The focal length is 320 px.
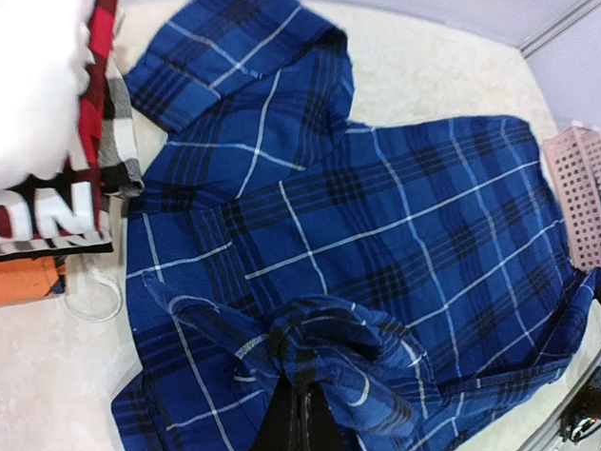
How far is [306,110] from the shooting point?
0.294 m

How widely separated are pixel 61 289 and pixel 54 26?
19.2 centimetres

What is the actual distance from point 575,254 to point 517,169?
0.726ft

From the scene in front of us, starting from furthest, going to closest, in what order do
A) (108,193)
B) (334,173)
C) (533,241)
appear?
(533,241)
(334,173)
(108,193)

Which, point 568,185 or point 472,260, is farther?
point 568,185

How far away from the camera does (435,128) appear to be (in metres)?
0.373

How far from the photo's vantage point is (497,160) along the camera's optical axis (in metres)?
0.406

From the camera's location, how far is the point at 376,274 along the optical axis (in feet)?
0.997

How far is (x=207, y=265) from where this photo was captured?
0.823 ft

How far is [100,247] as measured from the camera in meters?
0.207

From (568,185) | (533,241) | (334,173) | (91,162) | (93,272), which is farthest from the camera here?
(568,185)

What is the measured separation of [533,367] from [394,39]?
482 millimetres

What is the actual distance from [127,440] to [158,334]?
97mm

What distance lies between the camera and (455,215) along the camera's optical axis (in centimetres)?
35.5

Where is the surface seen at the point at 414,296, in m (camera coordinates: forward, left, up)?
(0.313, -0.117, -0.073)

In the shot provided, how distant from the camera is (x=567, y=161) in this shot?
0.435 meters

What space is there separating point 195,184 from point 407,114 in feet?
0.890

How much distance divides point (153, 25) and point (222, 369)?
0.359 metres

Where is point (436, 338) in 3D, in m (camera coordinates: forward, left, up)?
(0.312, -0.145, -0.121)

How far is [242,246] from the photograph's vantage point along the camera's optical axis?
0.268 meters

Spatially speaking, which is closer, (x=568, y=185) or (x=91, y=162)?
(x=91, y=162)

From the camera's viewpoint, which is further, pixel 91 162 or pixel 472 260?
pixel 472 260

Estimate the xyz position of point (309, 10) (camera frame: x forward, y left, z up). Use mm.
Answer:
(320, -11, 250)
